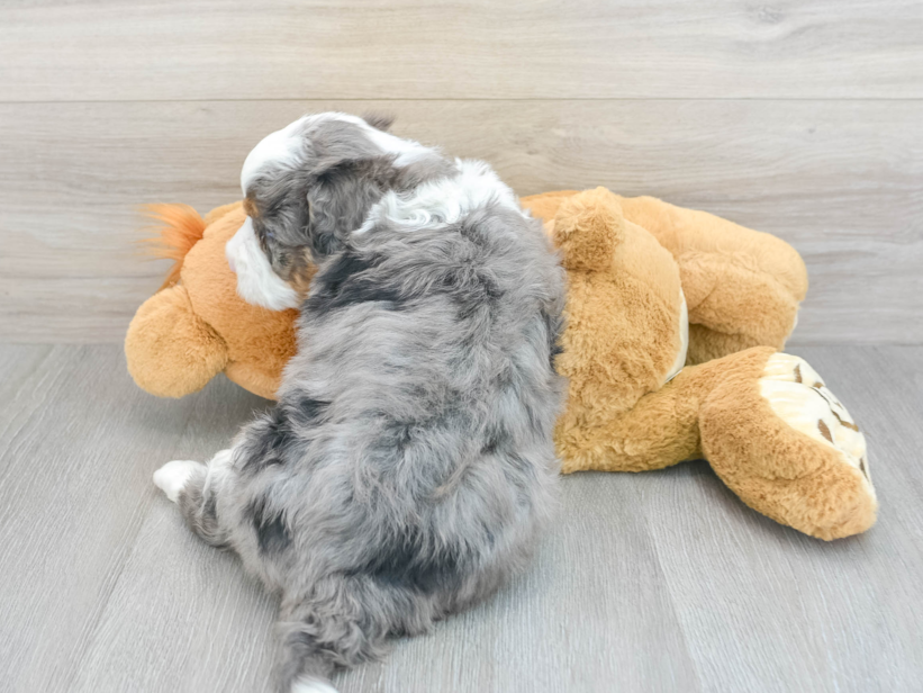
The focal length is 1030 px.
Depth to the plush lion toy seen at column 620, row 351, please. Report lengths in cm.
The camera is 64.0cm from the plush lion toy seen at column 620, row 351.
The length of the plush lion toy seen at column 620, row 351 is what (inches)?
I'd say 17.7in.
